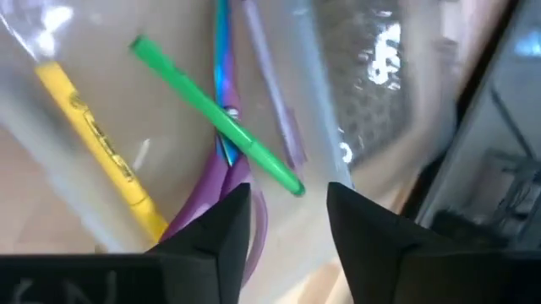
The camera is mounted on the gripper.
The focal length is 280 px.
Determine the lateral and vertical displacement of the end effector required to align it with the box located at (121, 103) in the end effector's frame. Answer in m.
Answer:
To center the box located at (121, 103) on the tool axis, the gripper moves 0.090 m to the left and 0.029 m up.
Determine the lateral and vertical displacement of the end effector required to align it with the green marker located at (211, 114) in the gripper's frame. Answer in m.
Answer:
Move the gripper 0.042 m to the left and 0.022 m up.
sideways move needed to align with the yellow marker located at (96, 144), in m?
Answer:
Probably 0.099 m to the left.
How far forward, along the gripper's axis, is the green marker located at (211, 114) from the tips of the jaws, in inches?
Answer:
About 2.1 in.
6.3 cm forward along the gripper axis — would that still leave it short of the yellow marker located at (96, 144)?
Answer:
no
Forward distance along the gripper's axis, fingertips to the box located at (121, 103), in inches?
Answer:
Approximately 2.0 in.
